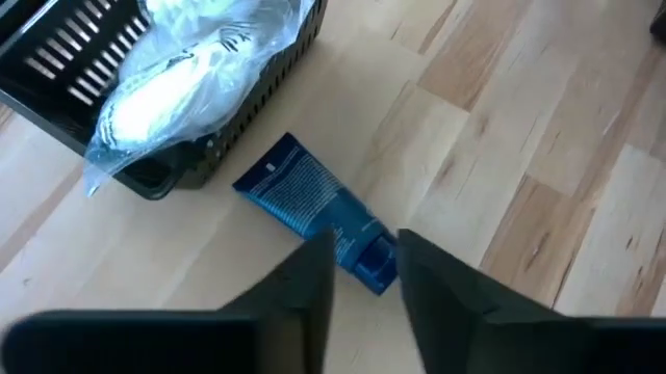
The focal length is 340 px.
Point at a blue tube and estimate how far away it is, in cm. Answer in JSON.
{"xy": [311, 206], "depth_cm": 17.8}
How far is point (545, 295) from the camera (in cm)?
18.2
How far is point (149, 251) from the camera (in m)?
0.191
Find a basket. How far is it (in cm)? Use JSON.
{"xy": [67, 62], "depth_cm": 17.6}
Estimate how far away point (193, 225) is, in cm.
19.5
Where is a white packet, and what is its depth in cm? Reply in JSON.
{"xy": [198, 62], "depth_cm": 13.7}
